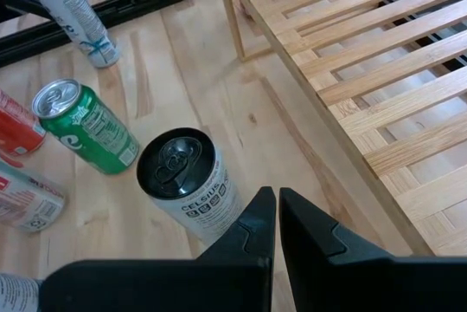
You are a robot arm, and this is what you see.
Q: For the green can at (73, 113) and the dark lid, which is farther from the gripper's fingertips?
A: green can
Q: which direction does the black-topped can at (184, 180) need to be dragged to reach the green can at (73, 113), right or left?
A: left
Q: With a forward move of 3 cm, do the fingertips end up short of where they'd be level with the black-topped can at (184, 180)?
A: yes
Q: If the robot picked up the black-topped can at (184, 180), which way would it have to carry it in the image to reach the green can at (73, 113), down or up?
A: up
